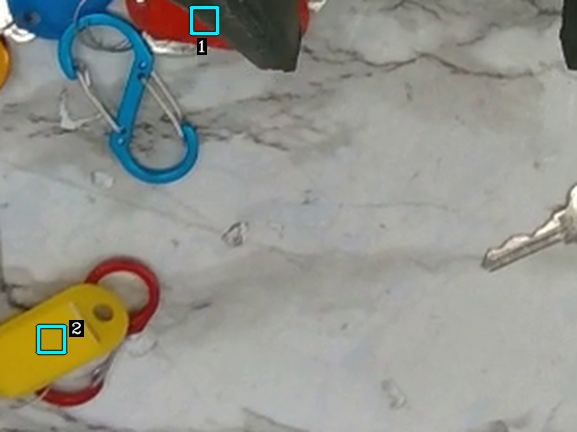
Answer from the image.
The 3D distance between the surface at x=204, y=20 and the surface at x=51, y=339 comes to 5.7 inches.
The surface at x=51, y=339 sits 9.2 inches from the camera.
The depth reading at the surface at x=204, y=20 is 4.5 inches.
